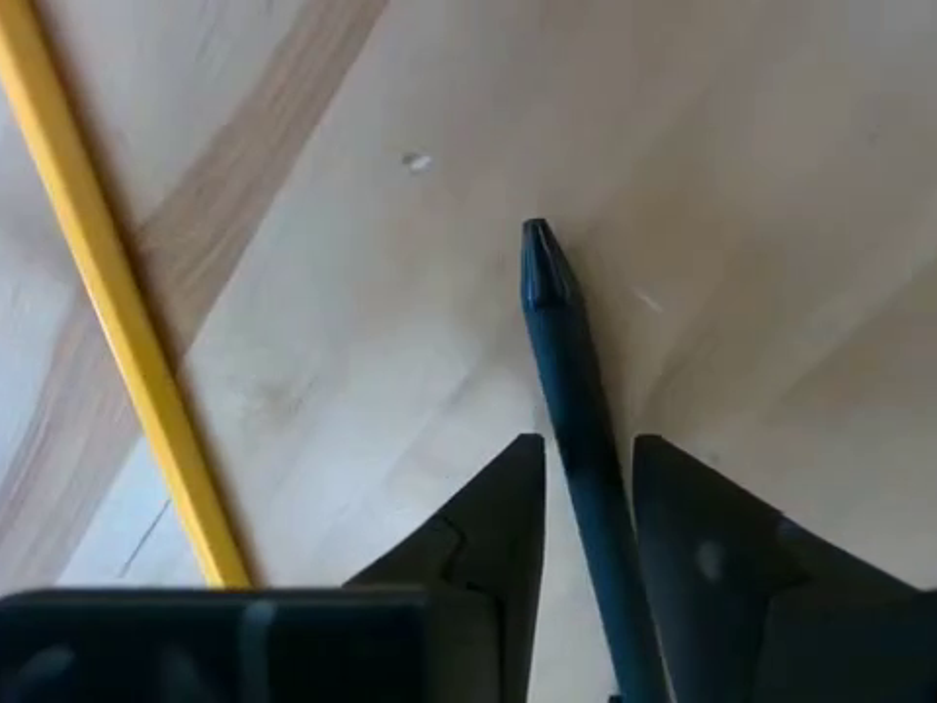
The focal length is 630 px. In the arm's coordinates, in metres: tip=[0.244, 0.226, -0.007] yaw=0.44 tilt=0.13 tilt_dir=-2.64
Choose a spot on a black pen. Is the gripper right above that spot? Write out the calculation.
Black pen: pixel (567, 372)
Going straight down, the gripper lands at: (599, 467)
Error right in the image ≈ -0.005 m
Error up in the image ≈ 0.019 m
Image right, in the arm's axes = (cos(yaw), sin(yaw)) = (cos(0.44), sin(0.44)) = (0.905, 0.426)
Image up, in the arm's axes = (-sin(yaw), cos(yaw)) = (-0.426, 0.905)
Move = error right × image right + error up × image up = -0.005 × (0.905, 0.426) + 0.019 × (-0.426, 0.905) = (-0.013, 0.015) m
Goal = tip + move = (0.244, 0.226) + (-0.013, 0.015) = (0.231, 0.241) m
Length of the move = √((-0.013)² + 0.015²) = 0.01985 m
Lined up (within 0.02 m)? 0.01985 < 0.02, so yes
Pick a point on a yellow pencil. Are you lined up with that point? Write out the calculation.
Yellow pencil: pixel (110, 293)
Going straight down, the gripper lands at: (599, 467)
Error right in the image ≈ -0.086 m
Error up in the image ≈ 0.028 m
Image right, in the arm's axes = (cos(yaw), sin(yaw)) = (cos(0.44), sin(0.44)) = (0.905, 0.426)
Image up, in the arm's axes = (-sin(yaw), cos(yaw)) = (-0.426, 0.905)
Move = error right × image right + error up × image up = -0.086 × (0.905, 0.426) + 0.028 × (-0.426, 0.905) = (-0.090, -0.011) m
Goal = tip + move = (0.244, 0.226) + (-0.090, -0.011) = (0.154, 0.215) m
Length of the move = √((-0.090)² + (-0.011)²) = 0.091 m
Lined up (within 0.02 m)? 0.091 ≥ 0.02, so no
